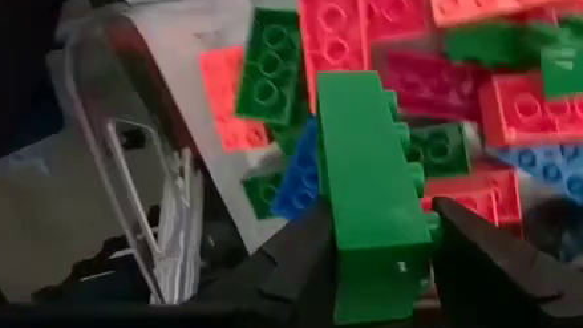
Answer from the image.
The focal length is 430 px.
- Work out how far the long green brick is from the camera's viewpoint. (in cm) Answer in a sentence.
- The estimated depth of the long green brick from the camera is 9.5 cm.
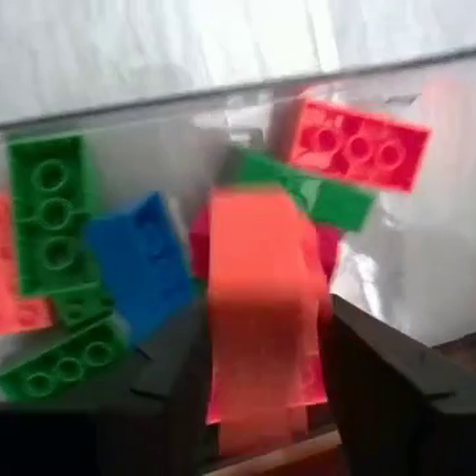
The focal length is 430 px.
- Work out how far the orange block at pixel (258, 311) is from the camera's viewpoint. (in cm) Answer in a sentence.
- The estimated depth of the orange block at pixel (258, 311) from the camera is 9.0 cm.
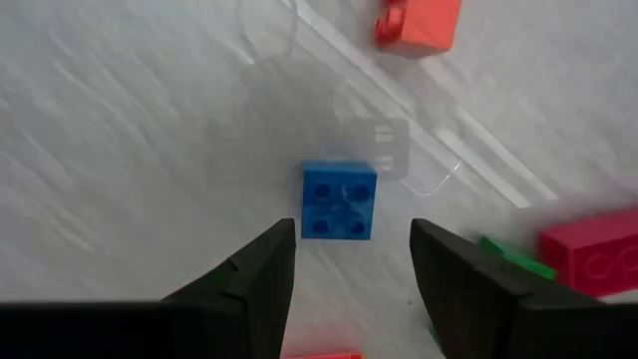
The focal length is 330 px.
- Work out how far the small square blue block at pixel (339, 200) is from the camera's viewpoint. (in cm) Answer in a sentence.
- The estimated depth of the small square blue block at pixel (339, 200) from the camera is 14.6 cm.
